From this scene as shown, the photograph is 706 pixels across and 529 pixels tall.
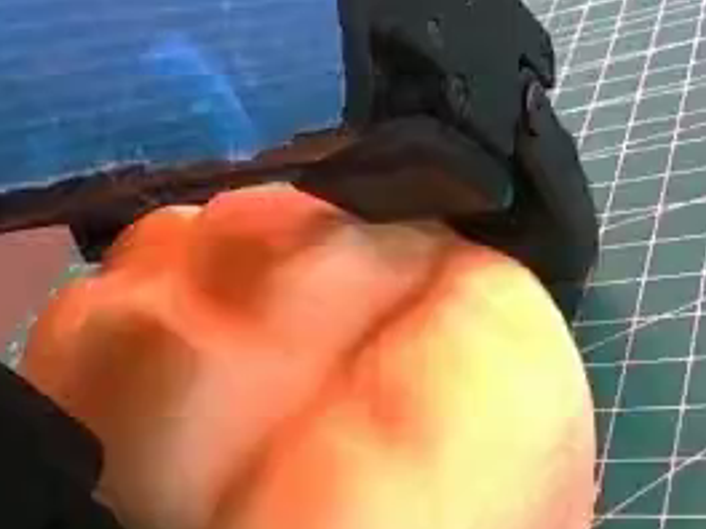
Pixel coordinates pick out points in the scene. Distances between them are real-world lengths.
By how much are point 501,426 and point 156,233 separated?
50 millimetres

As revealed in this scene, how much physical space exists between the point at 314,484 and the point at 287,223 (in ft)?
0.108

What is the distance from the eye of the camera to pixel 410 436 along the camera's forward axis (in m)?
0.118

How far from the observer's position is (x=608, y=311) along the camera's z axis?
173mm

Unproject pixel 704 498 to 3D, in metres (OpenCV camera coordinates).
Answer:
(0.046, 0.031, 0.136)

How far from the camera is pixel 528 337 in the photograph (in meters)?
0.127

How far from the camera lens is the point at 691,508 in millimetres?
135

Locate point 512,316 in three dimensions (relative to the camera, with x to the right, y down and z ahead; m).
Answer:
(0.019, 0.006, 0.127)

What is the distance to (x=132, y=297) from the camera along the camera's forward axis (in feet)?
0.415

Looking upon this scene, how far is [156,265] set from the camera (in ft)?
0.427

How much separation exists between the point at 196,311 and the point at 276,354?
1.1 cm

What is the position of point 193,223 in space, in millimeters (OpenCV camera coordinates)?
(-20, -5, 134)

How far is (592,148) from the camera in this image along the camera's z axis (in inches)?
8.42

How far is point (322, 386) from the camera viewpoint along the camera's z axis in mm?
120

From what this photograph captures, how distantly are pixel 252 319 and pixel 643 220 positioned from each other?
9.2 centimetres

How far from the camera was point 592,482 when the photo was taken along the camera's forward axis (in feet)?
0.477
